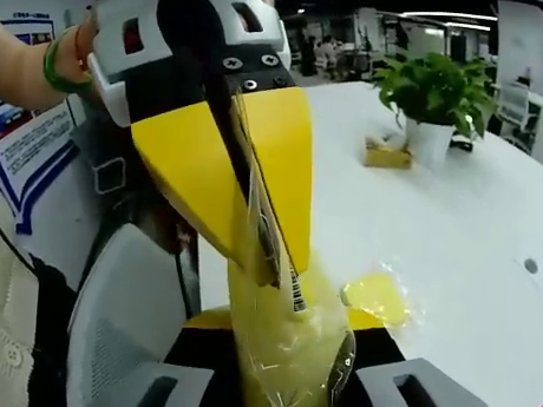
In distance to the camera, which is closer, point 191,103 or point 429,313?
point 191,103

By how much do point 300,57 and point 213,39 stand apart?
5534mm

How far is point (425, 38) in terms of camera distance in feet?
11.643

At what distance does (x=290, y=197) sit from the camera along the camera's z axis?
6.2cm

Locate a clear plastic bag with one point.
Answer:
(288, 356)

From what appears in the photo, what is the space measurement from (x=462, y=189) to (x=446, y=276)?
30.1cm

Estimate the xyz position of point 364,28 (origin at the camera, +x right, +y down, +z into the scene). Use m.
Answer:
(1.890, -3.647, 4.000)

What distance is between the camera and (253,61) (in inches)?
2.88

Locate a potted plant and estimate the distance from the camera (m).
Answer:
[436,92], 0.448 m

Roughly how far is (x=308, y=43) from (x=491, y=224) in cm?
531.5

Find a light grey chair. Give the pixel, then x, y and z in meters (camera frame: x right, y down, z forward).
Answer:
(123, 313), at (-0.198, 0.146, 0.266)

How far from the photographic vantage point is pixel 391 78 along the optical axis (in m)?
0.550

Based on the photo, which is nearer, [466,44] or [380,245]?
[380,245]

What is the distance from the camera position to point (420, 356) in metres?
0.243

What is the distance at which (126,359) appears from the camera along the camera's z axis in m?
0.234

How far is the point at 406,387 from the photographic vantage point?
4.6cm

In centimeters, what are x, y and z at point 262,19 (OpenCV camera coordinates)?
(-0.4, -7.2, 7.9)

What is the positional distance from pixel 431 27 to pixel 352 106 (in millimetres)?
4719

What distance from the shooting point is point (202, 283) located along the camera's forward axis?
16.24 inches

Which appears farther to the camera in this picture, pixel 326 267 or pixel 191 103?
pixel 326 267

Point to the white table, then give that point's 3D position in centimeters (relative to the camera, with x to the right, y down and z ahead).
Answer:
(471, 224), at (42.3, 4.9, 40.3)
